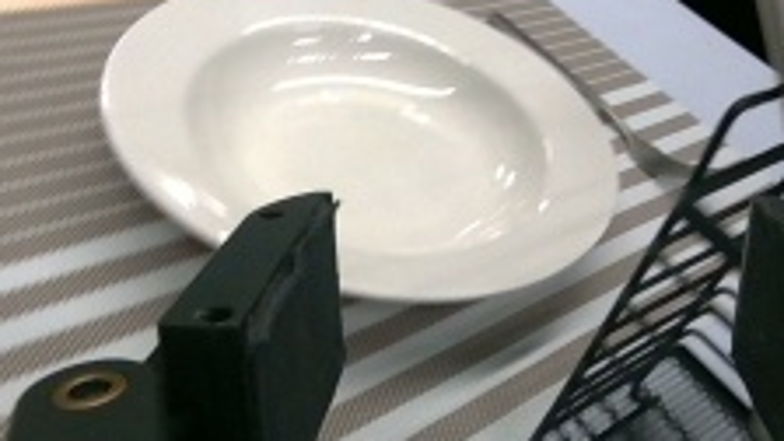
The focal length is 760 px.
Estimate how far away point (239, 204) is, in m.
0.274
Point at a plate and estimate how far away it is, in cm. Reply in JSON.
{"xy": [348, 124], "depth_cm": 35.0}
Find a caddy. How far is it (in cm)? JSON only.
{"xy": [663, 386], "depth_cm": 29.9}
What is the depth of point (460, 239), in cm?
31.2
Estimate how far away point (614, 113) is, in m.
0.432
